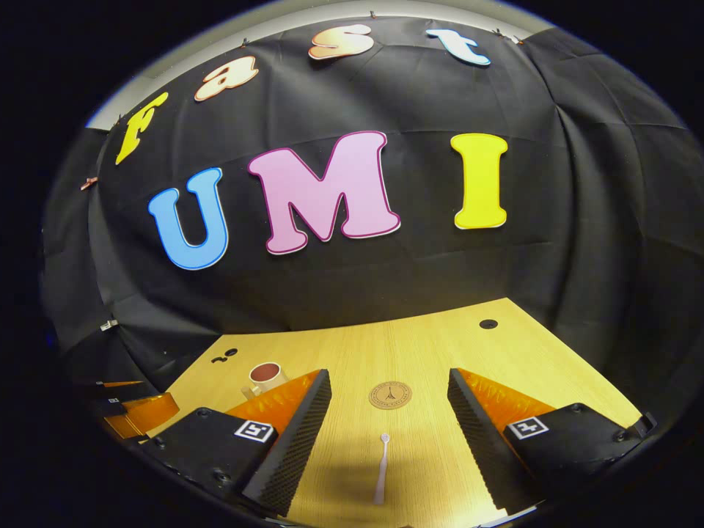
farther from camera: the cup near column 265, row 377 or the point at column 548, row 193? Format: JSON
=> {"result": "point at column 548, row 193"}
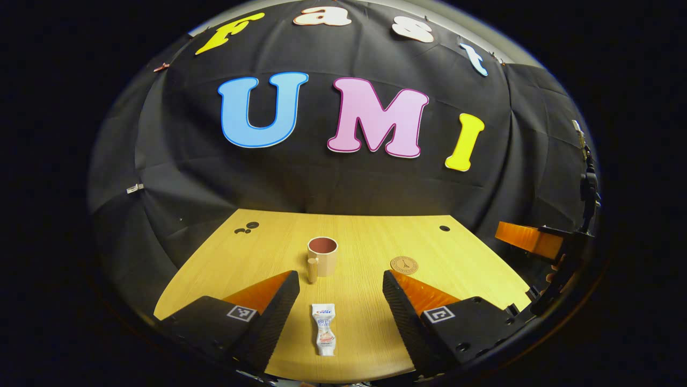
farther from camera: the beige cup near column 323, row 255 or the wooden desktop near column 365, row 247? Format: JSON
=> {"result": "wooden desktop"}
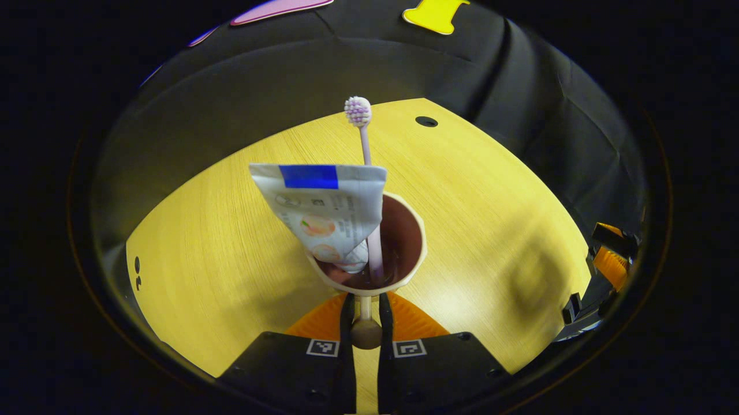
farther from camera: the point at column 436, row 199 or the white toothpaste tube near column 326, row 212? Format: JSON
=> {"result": "point at column 436, row 199"}
